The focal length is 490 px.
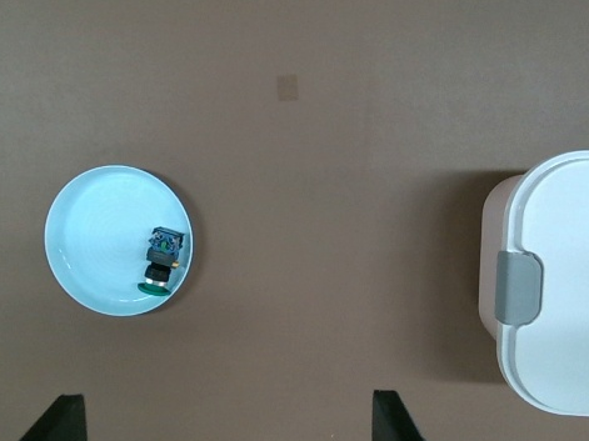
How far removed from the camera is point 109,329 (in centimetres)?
60.2

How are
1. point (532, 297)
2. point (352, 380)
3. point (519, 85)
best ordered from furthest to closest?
point (352, 380), point (519, 85), point (532, 297)

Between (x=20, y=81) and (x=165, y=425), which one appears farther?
(x=165, y=425)

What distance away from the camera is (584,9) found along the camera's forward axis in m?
0.553

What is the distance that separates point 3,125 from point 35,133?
43 mm

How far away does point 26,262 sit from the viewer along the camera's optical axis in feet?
1.952

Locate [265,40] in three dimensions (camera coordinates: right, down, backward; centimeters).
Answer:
(-3.4, -21.0, -56.1)

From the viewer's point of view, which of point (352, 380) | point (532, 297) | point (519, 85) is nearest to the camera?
point (532, 297)

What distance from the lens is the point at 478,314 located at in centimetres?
59.3

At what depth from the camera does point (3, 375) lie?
2.007 feet

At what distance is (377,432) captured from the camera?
0.146 metres

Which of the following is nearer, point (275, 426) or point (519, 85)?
point (519, 85)

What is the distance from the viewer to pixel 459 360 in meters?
0.599

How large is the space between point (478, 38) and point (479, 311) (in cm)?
31.7

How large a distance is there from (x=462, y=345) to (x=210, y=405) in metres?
0.320

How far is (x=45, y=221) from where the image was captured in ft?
1.933

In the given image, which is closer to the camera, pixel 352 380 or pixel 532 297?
pixel 532 297

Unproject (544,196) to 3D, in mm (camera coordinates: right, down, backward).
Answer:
(215, -21, -430)

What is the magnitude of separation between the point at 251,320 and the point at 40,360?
11.18 inches

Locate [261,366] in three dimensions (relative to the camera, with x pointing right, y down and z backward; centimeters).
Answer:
(-4.1, 18.3, -60.5)

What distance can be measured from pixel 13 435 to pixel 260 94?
55.3 cm

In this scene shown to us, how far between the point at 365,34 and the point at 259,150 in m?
0.180

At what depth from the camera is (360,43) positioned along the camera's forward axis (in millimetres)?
560
